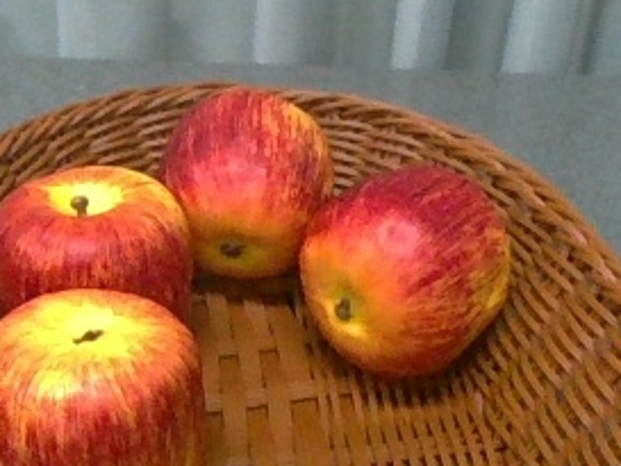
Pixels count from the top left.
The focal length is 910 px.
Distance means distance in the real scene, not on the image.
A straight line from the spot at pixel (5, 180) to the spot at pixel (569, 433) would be 23 cm long.
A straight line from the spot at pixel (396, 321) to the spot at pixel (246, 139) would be 9 cm long.
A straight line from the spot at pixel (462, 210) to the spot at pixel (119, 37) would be 41 cm long.
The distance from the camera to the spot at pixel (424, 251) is 30 cm.
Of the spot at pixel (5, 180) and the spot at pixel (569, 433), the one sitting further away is the spot at pixel (5, 180).
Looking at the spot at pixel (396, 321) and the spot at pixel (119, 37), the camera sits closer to the spot at pixel (396, 321).
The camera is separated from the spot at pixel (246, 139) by 34 cm.
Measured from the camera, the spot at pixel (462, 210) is 31 cm away.
